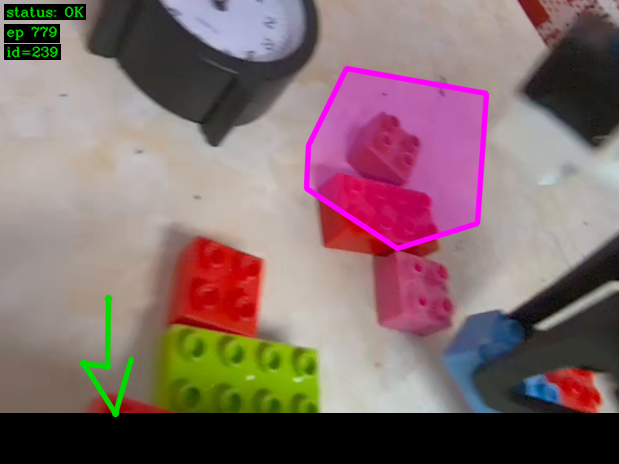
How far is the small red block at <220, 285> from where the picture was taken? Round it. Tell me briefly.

Looks like 8 inches.

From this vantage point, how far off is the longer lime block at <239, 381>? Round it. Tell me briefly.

Approximately 8 inches.

